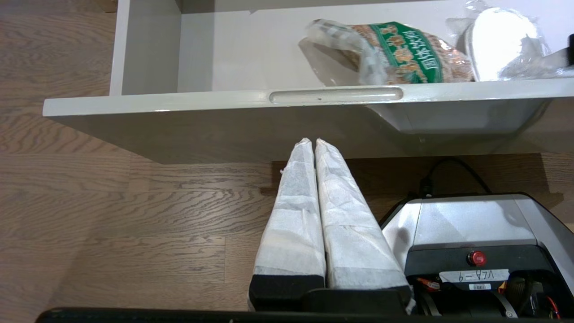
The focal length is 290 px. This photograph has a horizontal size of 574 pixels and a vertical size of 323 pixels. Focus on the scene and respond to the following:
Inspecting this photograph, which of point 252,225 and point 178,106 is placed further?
point 252,225

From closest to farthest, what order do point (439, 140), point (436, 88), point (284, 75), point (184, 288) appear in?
point (436, 88) < point (439, 140) < point (284, 75) < point (184, 288)

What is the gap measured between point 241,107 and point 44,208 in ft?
3.12

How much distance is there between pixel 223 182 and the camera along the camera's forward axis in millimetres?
870

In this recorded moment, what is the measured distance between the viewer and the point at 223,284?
2.653 feet

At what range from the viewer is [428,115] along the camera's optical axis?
0.959ft

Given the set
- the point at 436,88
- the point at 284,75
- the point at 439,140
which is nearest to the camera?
the point at 436,88

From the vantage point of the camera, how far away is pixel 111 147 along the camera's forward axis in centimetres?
90.7

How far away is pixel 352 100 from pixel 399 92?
43 millimetres

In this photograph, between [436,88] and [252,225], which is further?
[252,225]

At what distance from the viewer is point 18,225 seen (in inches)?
34.44

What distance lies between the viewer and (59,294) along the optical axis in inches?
32.54

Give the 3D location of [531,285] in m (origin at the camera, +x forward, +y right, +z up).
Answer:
(0.582, 0.486, -0.240)

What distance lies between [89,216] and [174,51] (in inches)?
25.55

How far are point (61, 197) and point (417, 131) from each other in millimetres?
1015

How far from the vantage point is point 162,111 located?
27.1cm

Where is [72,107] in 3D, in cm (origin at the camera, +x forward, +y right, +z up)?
(27.6, -20.6, 5.6)

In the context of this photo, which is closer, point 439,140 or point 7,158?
point 439,140

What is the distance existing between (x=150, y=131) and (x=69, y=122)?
7.4 cm

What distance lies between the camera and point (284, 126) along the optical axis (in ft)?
1.03

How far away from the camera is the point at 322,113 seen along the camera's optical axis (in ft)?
0.93

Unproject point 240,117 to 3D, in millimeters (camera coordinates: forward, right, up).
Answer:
(288, -48, 48)
